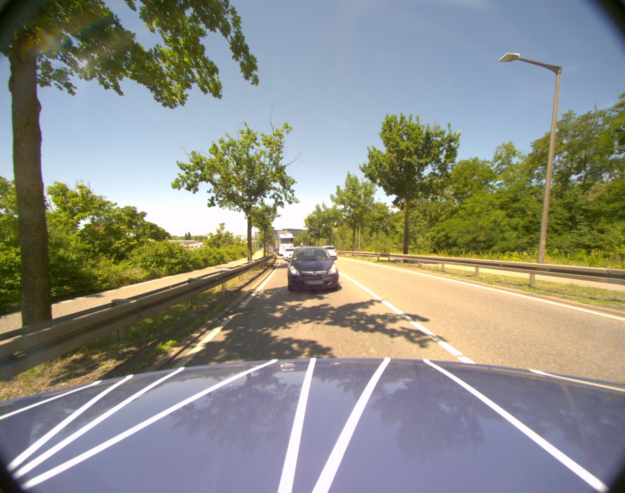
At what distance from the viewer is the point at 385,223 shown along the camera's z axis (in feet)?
165

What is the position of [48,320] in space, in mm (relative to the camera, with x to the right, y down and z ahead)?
(-5655, 1517, 4685)

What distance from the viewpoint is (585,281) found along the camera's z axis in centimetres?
499

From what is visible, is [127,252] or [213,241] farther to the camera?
[213,241]

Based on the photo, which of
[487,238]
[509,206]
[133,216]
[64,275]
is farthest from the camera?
[509,206]

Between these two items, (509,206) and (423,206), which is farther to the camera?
(423,206)

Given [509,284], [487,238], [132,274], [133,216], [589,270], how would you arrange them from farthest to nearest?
[487,238]
[133,216]
[589,270]
[132,274]
[509,284]

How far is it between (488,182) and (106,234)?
34458mm

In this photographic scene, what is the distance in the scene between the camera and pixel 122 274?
800cm

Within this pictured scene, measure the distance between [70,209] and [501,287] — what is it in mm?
15633

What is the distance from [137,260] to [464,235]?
926 inches

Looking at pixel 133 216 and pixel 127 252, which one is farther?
pixel 133 216

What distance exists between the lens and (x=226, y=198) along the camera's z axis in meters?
12.8

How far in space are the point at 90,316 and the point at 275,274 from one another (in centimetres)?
856

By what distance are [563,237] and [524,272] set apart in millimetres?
14411

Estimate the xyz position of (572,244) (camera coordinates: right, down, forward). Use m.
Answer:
(18.79, -0.29, 15.95)

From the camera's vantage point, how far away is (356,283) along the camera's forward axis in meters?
9.10

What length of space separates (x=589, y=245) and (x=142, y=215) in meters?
32.4

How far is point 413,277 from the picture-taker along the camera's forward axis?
1017 centimetres

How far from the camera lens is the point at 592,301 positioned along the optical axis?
538 cm

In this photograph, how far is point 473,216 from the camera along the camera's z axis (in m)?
20.6

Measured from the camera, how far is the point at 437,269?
12.4 metres

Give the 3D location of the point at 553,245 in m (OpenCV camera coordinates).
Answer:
(18.06, -0.29, 16.51)
